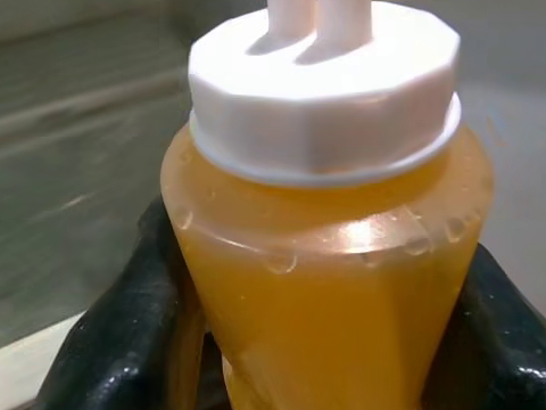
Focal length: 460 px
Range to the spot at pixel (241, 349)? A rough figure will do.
7 centimeters
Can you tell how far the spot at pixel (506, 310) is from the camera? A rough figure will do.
6 centimeters
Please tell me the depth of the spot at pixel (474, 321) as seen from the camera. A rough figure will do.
6 centimeters
